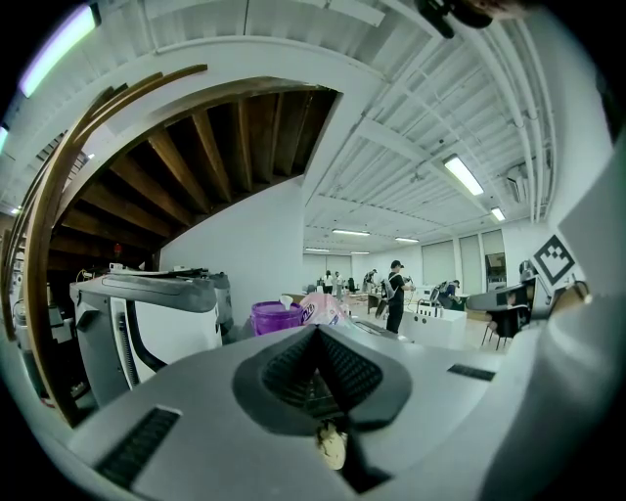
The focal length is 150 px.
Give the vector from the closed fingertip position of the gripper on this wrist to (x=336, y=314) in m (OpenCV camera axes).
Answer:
(0.077, 0.167, 0.384)

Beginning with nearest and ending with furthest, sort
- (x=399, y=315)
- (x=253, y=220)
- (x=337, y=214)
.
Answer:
(x=253, y=220)
(x=399, y=315)
(x=337, y=214)

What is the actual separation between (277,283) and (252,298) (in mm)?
350

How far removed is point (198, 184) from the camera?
3.564 feet

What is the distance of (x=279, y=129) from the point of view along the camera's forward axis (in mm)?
1081

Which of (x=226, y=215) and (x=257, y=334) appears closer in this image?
(x=257, y=334)

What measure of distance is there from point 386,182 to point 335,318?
242.1 centimetres

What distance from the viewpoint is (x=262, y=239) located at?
1.73m

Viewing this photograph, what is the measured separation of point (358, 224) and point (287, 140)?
10.498ft

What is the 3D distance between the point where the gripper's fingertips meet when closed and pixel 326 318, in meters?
0.41

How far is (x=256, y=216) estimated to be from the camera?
5.617 ft

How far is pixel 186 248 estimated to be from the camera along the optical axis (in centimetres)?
137.9

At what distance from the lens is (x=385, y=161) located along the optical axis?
5.489 feet

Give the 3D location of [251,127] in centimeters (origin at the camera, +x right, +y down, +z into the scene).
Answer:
(-47.7, -97.7, 89.8)

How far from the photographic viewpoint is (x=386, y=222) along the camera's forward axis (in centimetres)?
372.3

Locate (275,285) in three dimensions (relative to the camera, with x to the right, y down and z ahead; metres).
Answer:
(-0.466, 0.408, 1.767)

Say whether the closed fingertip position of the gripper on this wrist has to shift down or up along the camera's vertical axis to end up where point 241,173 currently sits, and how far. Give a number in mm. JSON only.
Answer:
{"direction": "up", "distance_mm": 833}

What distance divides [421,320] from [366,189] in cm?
264.0

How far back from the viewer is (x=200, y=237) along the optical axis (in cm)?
144.6

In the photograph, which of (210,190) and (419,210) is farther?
(419,210)

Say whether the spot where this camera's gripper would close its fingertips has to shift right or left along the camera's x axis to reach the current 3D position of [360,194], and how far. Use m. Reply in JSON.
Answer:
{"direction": "right", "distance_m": 0.875}

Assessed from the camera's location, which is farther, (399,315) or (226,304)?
(399,315)

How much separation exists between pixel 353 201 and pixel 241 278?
246.2 centimetres

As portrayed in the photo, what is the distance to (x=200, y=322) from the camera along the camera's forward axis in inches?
17.53

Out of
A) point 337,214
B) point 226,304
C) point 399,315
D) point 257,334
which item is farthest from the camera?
point 337,214

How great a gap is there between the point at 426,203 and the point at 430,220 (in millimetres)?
1245

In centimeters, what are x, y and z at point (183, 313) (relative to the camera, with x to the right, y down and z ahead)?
(-45.5, 21.6, 39.6)
